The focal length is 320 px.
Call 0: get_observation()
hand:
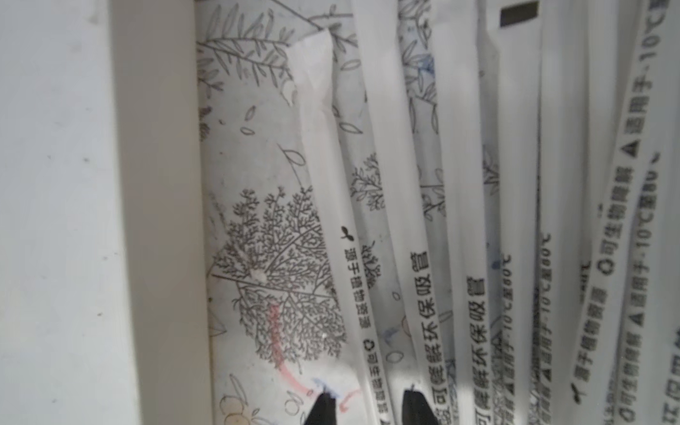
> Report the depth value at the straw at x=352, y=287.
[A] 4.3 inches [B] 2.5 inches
A
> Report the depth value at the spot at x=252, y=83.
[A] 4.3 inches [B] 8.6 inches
A
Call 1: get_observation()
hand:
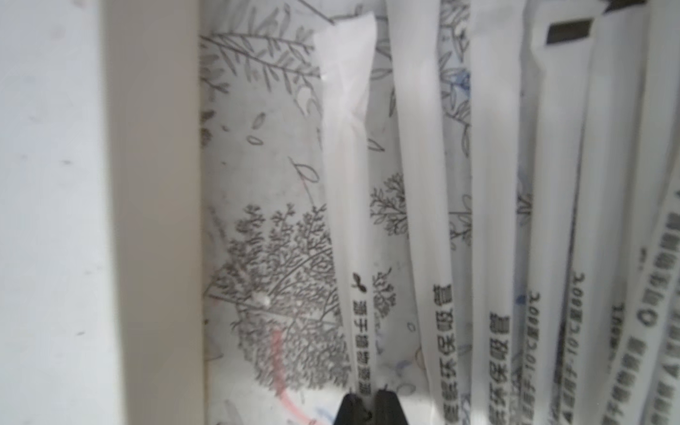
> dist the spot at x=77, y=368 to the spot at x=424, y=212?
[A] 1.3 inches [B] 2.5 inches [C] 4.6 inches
C
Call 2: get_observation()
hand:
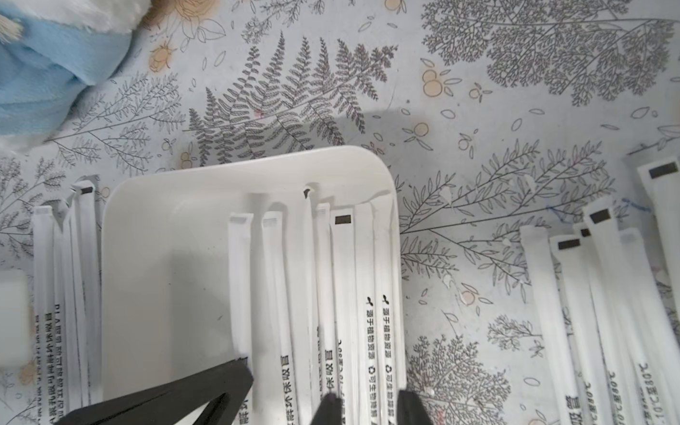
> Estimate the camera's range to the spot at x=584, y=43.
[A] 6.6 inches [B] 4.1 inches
A
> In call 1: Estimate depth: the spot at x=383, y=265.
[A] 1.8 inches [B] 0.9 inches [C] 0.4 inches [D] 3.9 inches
D
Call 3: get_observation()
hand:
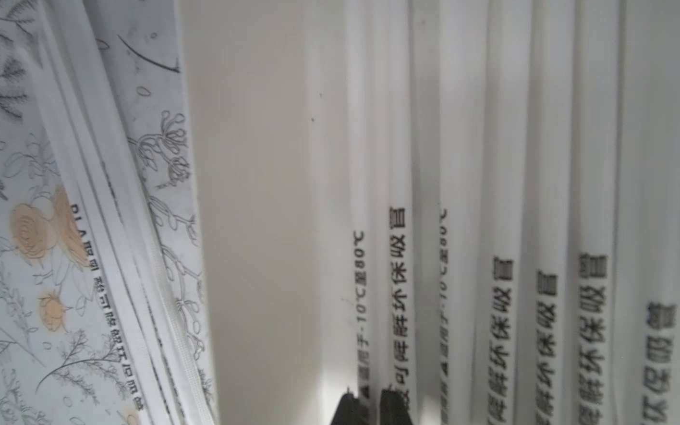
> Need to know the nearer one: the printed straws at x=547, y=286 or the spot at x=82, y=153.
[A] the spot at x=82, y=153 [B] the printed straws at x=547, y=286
B
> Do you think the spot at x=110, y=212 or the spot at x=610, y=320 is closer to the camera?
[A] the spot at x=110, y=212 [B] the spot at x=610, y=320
B
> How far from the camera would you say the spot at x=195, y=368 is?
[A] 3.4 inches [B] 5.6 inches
B
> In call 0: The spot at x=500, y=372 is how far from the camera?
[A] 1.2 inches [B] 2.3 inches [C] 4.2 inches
C
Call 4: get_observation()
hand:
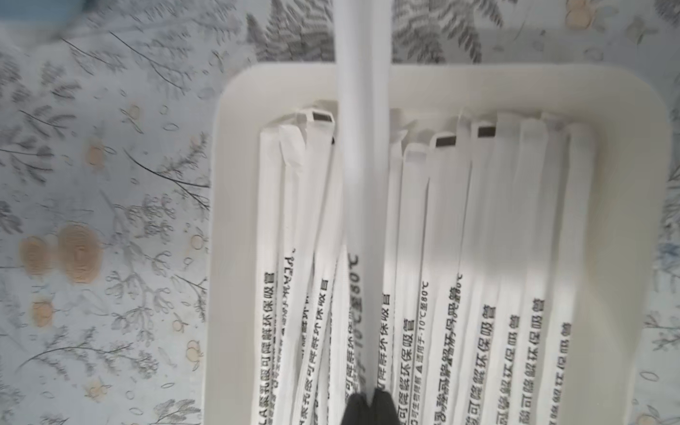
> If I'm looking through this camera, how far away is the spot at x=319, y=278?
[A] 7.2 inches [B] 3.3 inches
A
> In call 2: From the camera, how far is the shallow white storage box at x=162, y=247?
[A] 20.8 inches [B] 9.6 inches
B
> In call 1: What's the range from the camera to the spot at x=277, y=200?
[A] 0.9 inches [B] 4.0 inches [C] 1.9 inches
B
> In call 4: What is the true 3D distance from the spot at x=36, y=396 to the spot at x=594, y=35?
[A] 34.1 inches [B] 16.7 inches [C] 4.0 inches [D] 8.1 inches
B
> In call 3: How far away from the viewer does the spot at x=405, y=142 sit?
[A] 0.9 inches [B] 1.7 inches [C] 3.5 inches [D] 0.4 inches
C
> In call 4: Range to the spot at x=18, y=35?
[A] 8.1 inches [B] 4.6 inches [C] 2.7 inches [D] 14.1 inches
A
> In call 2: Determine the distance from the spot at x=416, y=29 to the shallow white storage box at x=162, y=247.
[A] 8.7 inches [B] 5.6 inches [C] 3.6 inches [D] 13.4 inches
A
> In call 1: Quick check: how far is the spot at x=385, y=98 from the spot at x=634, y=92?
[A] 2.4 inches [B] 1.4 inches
A
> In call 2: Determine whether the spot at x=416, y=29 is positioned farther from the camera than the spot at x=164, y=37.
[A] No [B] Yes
A
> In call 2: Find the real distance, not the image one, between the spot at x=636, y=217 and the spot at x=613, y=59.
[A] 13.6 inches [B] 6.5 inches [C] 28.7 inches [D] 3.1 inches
D
